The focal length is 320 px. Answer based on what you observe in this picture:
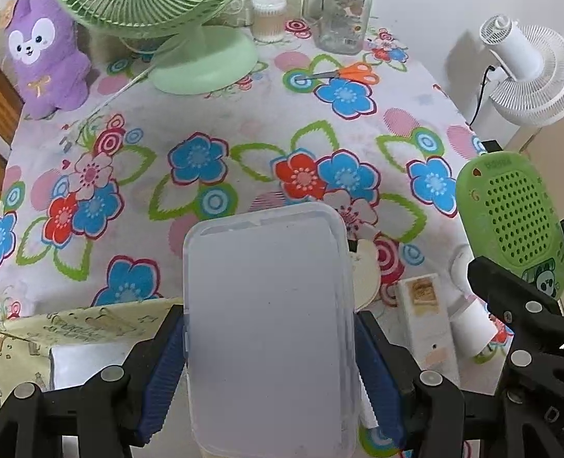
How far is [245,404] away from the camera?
8.8 cm

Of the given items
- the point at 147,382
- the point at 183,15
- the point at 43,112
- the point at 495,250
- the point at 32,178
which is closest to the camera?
the point at 147,382

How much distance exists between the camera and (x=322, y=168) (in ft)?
1.17

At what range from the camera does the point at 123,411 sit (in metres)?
0.06

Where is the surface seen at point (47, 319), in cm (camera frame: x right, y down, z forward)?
(-17.5, 6.8, 18.3)

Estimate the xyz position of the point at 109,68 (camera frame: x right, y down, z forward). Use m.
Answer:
(-0.298, -0.281, 0.442)

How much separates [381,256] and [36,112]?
1.805ft

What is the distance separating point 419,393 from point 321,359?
0.100 feet

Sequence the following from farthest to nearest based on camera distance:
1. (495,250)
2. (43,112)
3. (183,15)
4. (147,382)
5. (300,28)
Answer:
(300,28)
(43,112)
(183,15)
(495,250)
(147,382)

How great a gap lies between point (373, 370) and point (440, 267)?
0.867 ft

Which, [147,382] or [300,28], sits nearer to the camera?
[147,382]

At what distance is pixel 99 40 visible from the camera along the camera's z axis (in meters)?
0.41

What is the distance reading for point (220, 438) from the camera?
0.09m

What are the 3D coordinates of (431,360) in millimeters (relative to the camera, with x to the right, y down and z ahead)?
(139, 120, 251)

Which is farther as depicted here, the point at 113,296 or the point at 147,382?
the point at 113,296

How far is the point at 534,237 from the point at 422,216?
207mm

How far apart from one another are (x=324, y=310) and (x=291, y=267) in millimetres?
16

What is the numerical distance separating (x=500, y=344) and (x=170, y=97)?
20.71 inches

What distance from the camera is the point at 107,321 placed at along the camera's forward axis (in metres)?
0.20

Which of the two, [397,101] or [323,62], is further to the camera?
[323,62]

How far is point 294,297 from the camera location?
0.304 feet

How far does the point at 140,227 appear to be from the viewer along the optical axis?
320 millimetres

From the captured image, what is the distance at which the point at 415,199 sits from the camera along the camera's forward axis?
34.2 centimetres
